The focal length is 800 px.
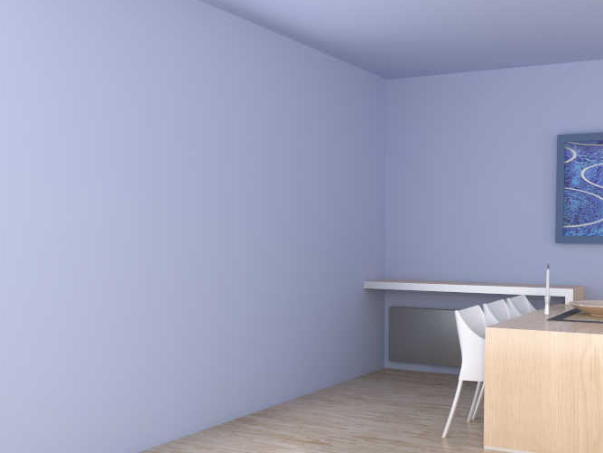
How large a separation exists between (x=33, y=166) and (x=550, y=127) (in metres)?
4.43

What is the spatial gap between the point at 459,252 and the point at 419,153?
38.8 inches

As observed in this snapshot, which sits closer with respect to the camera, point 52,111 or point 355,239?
point 52,111

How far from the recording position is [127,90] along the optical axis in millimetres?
4524

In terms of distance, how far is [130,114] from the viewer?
454cm

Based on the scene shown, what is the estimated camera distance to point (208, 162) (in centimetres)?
516

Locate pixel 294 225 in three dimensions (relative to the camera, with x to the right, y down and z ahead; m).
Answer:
(-0.05, 0.00, 6.07)

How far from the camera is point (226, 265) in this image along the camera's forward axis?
5311mm

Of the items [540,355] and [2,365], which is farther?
[540,355]

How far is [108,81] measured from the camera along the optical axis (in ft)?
14.4

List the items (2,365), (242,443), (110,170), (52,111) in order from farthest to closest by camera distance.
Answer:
(242,443)
(110,170)
(52,111)
(2,365)

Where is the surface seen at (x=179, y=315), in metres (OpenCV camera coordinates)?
(-0.74, 0.54, 4.89)

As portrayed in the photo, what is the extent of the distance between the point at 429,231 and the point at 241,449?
3.32 metres

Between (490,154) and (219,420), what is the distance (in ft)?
11.2

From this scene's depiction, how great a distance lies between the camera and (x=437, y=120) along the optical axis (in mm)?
7261

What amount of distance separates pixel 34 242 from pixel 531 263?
435cm

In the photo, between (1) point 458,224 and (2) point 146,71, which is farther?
(1) point 458,224

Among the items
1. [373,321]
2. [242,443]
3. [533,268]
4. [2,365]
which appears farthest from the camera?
[373,321]

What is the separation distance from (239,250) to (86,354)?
150 centimetres

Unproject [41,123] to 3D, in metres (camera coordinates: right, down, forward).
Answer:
(-1.27, -0.50, 4.00)

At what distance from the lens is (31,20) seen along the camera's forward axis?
3953 mm

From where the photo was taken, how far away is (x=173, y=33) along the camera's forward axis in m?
4.87

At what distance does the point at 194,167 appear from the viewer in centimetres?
503
